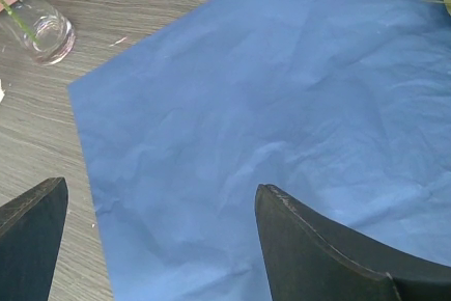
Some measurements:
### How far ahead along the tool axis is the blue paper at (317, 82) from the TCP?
~19.1 centimeters.

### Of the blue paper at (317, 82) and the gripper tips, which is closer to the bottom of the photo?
The gripper tips.

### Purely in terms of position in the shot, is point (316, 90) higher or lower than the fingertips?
Higher.

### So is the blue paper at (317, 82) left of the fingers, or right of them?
Right.

